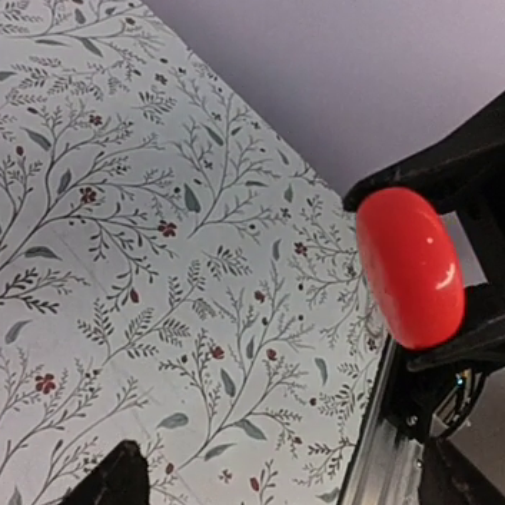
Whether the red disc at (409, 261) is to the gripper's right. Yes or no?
yes
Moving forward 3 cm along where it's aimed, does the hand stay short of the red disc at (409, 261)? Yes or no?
yes
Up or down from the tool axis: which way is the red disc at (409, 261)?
up
